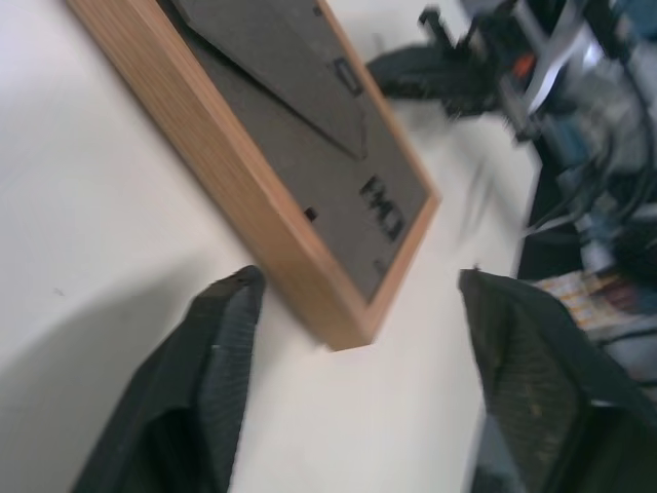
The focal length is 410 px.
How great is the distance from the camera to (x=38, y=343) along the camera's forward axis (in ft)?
0.285

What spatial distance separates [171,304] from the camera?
0.113 meters

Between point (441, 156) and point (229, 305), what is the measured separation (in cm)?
24.6

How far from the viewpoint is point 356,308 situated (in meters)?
0.138

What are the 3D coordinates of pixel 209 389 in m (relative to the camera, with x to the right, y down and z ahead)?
(-0.019, 0.022, 0.063)

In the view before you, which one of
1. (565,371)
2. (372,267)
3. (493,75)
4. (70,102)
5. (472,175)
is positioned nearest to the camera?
(565,371)

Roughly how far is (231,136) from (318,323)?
6.9 cm

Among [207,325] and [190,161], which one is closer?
[207,325]

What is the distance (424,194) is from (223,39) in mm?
129

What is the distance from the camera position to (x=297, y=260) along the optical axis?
12.9 cm

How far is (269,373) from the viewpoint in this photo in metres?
0.132

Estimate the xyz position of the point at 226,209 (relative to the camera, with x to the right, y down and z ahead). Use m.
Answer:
(-0.032, -0.012, 0.129)

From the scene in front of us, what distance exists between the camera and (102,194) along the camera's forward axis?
107 mm

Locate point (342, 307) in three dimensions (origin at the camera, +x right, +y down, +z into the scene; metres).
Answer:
(0.005, 0.020, 0.135)

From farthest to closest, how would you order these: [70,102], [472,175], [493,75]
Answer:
[472,175], [493,75], [70,102]

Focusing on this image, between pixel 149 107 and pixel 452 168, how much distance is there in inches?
9.07

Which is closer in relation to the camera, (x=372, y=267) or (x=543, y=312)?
(x=543, y=312)

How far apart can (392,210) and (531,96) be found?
11.6cm

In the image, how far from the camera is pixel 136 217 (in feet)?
0.369

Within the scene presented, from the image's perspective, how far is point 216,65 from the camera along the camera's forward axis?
0.120 m

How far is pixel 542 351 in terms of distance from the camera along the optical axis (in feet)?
0.217

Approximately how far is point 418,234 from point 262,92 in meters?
0.101
